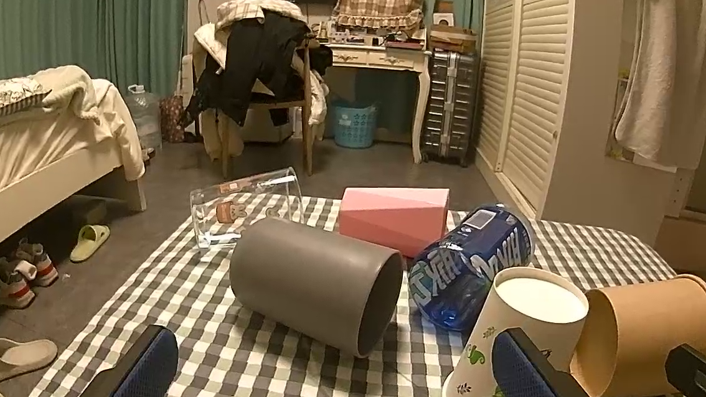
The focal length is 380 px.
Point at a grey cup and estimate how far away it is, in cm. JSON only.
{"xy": [317, 284], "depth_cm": 21.7}
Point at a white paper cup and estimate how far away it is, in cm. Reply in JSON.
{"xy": [477, 382], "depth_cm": 17.4}
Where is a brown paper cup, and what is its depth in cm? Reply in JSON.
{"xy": [654, 343], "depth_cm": 15.5}
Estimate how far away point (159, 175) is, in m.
2.02
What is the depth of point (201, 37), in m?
1.61
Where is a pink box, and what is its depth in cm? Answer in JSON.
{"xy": [392, 218], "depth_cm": 33.4}
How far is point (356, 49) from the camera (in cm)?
215.4
